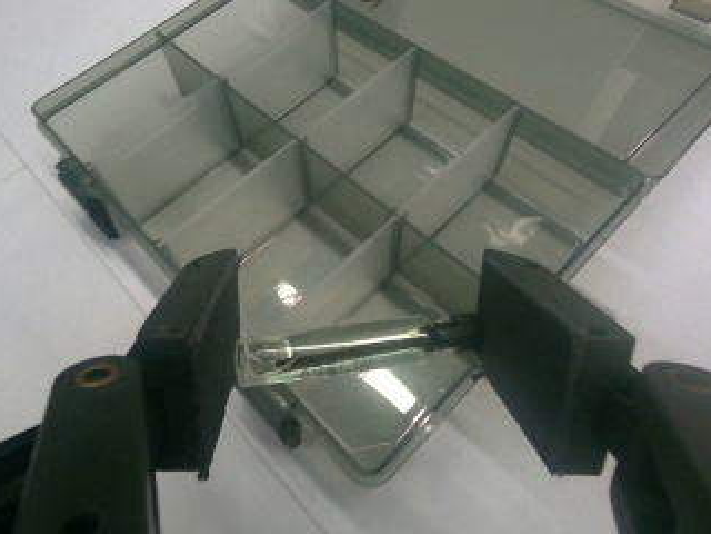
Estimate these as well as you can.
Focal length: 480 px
the organizer box seen at (367, 167)/the spot at pixel (256, 472) closer to camera: The spot at pixel (256, 472)
spatial distance the organizer box seen at (367, 167) to the spot at pixel (229, 76): 70 mm
lens-to-spot at pixel (492, 154) distance: 190 mm
distance from camera to the spot at pixel (229, 76): 197 mm
